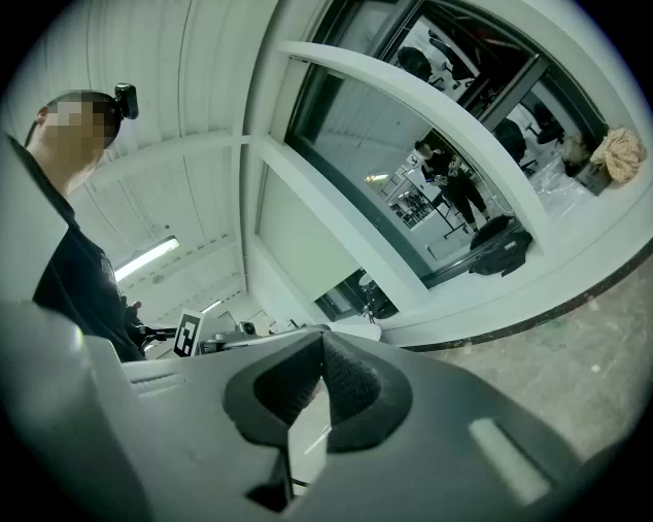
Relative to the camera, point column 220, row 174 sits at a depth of 1.45 metres.
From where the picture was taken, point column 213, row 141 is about 0.98 metres away.
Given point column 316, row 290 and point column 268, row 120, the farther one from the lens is point column 316, row 290.
